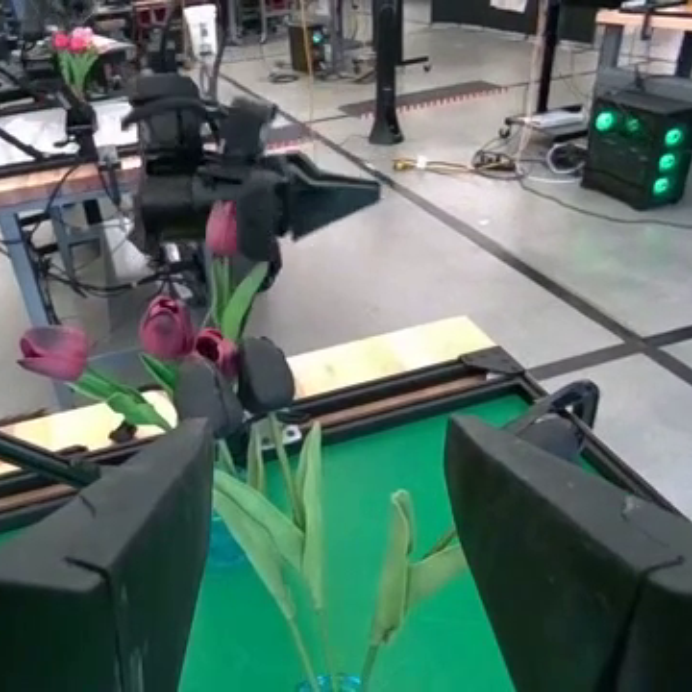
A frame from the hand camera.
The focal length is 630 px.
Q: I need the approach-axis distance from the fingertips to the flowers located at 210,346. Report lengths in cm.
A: Roughly 25.0 cm ahead of the tips.
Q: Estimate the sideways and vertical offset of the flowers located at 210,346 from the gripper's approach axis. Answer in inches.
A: The gripper should go 1.7 in to the left and 3.1 in down.
